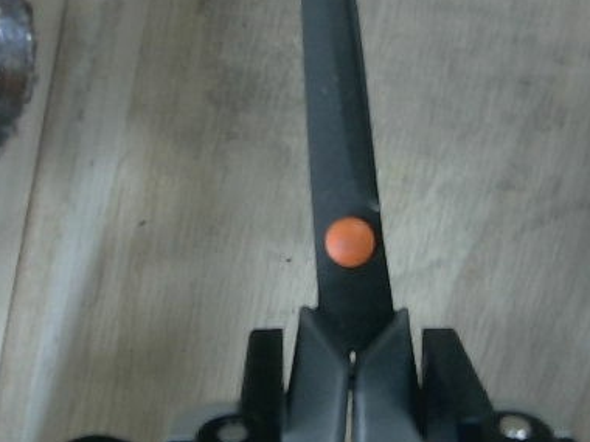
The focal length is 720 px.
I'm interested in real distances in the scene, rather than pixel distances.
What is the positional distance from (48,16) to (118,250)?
0.077m

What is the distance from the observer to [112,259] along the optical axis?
8.51 inches

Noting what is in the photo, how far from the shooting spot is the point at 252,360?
0.474 feet

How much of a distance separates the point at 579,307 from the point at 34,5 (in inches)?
6.67

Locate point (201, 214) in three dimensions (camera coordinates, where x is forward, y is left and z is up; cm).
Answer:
(21.2, 2.8, 0.2)

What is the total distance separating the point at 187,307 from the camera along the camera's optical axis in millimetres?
217

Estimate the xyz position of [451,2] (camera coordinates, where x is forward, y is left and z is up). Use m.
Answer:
(0.196, -0.044, 0.061)

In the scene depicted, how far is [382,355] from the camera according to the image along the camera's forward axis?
0.138 meters

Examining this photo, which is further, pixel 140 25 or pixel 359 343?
pixel 140 25

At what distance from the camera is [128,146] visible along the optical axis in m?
0.210

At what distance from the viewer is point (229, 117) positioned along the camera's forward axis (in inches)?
8.13

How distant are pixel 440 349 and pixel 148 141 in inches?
4.21

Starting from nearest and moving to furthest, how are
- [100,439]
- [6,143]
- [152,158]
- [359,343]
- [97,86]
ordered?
[100,439]
[359,343]
[6,143]
[97,86]
[152,158]

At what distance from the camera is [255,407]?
0.127 metres

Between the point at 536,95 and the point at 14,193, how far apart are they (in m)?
0.141

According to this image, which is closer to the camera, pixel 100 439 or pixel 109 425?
pixel 100 439

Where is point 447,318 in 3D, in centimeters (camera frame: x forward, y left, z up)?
(21.5, -4.5, -2.9)

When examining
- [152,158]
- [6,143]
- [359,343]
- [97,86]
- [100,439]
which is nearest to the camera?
[100,439]

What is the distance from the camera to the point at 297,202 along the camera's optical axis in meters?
0.210

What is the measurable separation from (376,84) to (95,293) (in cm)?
10.4

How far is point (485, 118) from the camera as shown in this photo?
202mm

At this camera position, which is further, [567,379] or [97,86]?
[567,379]

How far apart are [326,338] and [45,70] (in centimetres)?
9.2
